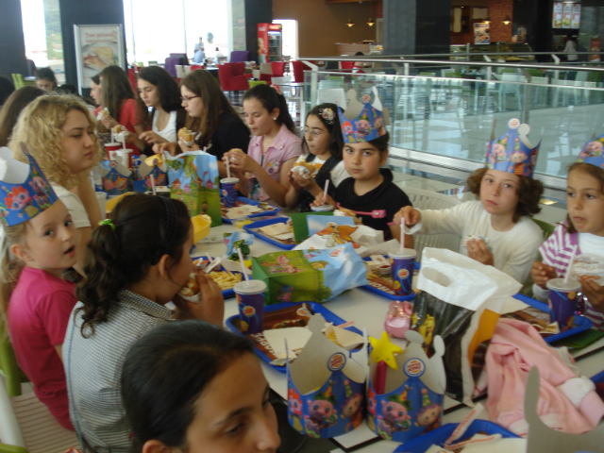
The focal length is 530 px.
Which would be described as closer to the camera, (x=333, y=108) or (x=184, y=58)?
(x=333, y=108)

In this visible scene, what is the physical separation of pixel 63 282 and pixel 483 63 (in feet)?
11.8

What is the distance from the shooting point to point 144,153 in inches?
150

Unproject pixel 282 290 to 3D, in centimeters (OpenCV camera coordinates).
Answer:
(-6, 19, 158)

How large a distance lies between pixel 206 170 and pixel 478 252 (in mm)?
1281

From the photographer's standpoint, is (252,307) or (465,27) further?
(465,27)

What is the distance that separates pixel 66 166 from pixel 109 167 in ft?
2.27

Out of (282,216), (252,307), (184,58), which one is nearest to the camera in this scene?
(252,307)

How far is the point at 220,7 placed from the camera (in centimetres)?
1509

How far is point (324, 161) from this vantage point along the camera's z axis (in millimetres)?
3066

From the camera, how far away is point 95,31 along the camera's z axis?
748 cm

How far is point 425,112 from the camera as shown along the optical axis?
210 inches

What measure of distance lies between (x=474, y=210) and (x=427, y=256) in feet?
3.51

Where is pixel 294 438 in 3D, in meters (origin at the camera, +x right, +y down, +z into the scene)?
(-0.02, 0.47, 1.16)

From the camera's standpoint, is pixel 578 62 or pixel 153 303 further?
pixel 578 62

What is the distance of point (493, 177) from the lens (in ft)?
6.68

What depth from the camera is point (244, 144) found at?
3467 millimetres

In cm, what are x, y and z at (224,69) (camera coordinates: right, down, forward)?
(-159, -321, 1079)

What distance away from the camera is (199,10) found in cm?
1482

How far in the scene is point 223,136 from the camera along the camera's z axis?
345cm

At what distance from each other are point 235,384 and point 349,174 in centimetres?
201

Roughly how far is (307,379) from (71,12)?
1045 cm

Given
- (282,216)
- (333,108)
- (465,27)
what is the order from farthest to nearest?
(465,27), (333,108), (282,216)
